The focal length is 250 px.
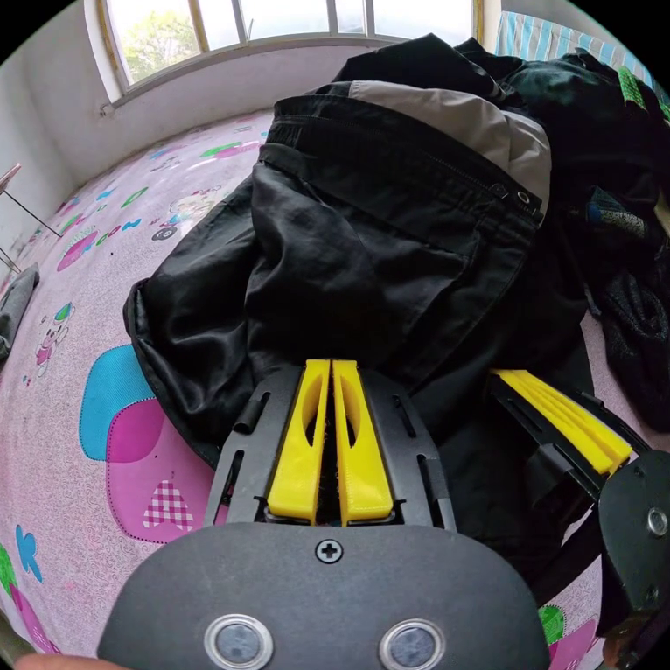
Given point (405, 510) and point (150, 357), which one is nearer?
point (405, 510)

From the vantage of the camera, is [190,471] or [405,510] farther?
[190,471]

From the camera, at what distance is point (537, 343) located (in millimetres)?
155

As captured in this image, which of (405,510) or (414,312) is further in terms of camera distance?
(414,312)

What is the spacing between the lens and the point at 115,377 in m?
0.199

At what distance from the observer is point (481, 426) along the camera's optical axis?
0.483 feet

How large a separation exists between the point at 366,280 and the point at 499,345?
10.7cm

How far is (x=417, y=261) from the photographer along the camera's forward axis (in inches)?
6.87

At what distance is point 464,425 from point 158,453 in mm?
246

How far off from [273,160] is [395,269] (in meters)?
0.192

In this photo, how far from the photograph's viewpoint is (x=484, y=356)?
157mm

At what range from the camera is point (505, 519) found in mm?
110

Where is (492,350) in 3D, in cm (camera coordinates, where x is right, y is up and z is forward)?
(11.2, -0.8, 15.6)

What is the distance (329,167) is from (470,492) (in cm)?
29.0

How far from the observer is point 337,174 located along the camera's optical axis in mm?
208

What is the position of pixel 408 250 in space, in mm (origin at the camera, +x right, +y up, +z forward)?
(55, 64, 178)

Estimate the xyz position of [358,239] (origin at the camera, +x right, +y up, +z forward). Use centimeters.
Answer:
(1.7, 7.0, 17.4)

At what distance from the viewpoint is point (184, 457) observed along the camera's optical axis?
160mm

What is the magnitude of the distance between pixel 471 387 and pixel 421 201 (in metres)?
0.149

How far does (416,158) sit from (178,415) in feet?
0.906

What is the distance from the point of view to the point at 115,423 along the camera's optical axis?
0.171m
